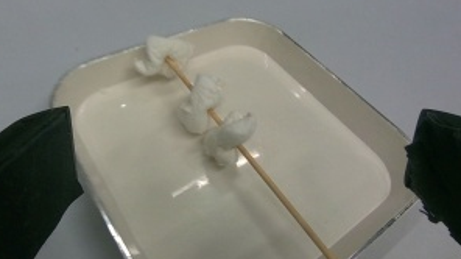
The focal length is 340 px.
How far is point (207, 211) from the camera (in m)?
0.15
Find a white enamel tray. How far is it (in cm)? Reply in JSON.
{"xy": [212, 239], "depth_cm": 14.7}
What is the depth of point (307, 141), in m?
0.19
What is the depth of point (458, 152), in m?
0.07
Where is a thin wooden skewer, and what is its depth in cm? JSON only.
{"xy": [170, 61], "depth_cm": 20.1}
